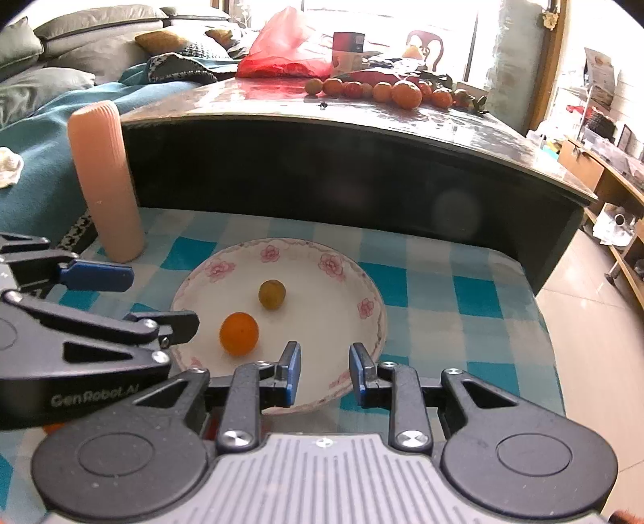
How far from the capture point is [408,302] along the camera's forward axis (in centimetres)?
29.8

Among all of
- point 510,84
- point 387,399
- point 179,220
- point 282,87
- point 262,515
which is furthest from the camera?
point 510,84

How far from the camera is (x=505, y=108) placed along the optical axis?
1990 mm

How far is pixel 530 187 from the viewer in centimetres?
27.2

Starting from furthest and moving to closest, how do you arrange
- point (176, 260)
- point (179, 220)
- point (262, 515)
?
1. point (179, 220)
2. point (176, 260)
3. point (262, 515)

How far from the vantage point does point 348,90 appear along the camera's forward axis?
0.386 meters

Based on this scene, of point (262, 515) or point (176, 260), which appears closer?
point (262, 515)

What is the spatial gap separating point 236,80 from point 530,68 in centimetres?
271.4

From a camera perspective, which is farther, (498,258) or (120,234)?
(498,258)

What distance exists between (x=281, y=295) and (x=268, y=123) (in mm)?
177

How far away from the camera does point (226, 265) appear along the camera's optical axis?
0.945ft

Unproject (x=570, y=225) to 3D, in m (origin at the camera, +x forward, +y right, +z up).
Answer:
(0.294, 0.329, 0.072)

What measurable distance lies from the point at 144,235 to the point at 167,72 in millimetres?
514

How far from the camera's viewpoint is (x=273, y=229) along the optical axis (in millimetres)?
364

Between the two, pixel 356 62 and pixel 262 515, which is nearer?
pixel 262 515

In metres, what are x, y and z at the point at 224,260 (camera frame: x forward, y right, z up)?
(0.288, -0.099, 0.020)

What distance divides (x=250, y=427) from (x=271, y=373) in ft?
0.140

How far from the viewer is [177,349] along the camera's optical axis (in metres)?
0.209

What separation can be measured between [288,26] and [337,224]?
1.821 feet

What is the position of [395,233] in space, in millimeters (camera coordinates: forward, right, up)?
(363, 89, 57)

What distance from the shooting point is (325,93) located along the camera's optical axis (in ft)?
1.285

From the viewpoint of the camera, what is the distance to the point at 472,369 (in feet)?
0.798

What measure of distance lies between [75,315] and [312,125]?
269 millimetres
